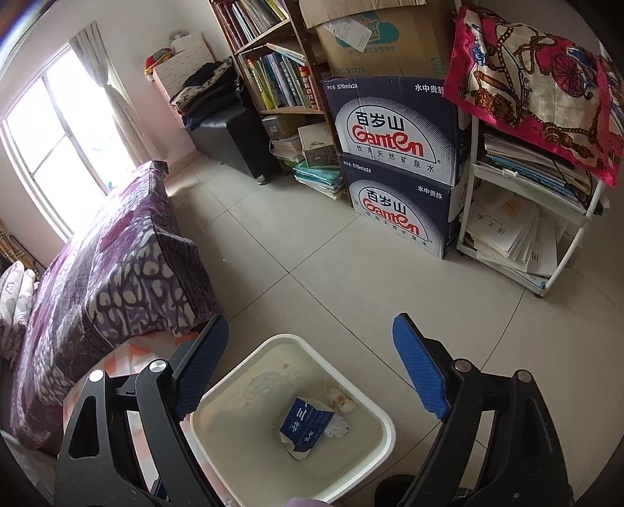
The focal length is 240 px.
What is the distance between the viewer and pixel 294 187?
1.083 m

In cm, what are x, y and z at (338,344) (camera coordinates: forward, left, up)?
(55.8, -6.5, -21.9)

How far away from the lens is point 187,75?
1.267m

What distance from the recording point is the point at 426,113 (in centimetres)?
37.4

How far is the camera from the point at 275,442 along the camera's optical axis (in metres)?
0.391

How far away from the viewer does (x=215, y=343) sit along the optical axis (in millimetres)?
95

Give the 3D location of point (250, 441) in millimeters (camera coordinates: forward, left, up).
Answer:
(345, 117, -355)

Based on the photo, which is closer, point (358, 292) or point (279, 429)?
point (279, 429)

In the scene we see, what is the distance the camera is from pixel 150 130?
1676 millimetres

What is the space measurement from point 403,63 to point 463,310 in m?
0.581

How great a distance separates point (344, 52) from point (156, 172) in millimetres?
1127

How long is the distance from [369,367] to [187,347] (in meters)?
0.502

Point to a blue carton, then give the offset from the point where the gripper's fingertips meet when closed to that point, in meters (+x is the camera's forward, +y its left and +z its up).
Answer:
(308,423), offset (0.260, 0.009, -0.295)

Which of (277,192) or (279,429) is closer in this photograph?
(279,429)

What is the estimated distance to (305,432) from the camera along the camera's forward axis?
0.384 meters

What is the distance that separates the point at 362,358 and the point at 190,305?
42.2 centimetres

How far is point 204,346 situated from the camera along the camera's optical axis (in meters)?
0.086
